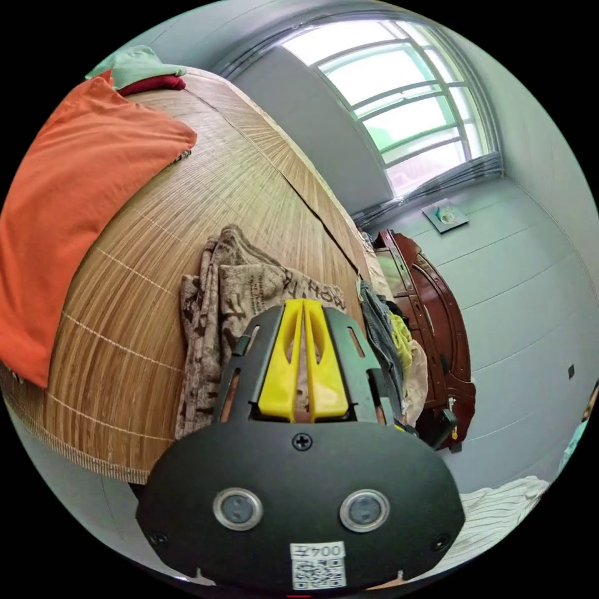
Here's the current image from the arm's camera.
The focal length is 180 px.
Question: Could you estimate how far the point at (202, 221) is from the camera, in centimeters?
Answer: It's about 25.3 centimeters away.

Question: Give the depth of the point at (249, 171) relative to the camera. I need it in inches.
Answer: Around 17.0 inches.

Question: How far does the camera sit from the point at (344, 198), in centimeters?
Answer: About 236.6 centimeters.

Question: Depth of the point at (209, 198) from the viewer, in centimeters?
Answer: Its depth is about 27.9 centimeters.

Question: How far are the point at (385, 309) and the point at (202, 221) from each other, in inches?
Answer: Close to 39.0 inches.

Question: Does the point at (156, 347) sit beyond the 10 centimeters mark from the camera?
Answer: Yes.

